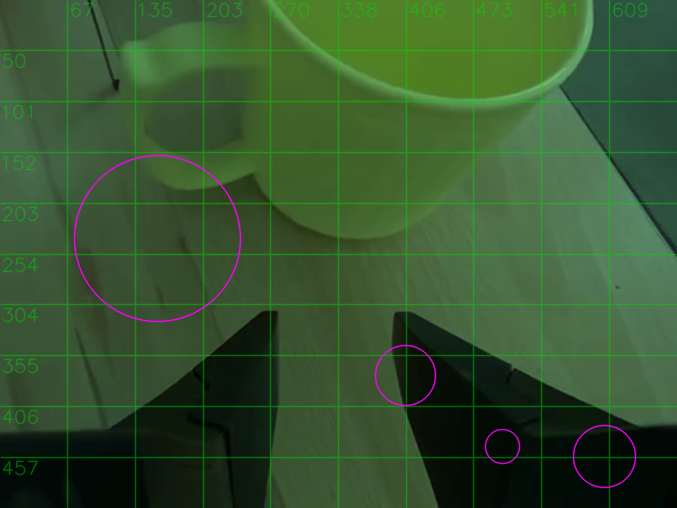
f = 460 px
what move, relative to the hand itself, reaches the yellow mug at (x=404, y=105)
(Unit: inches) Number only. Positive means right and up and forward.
+0.4, +2.0, +0.3
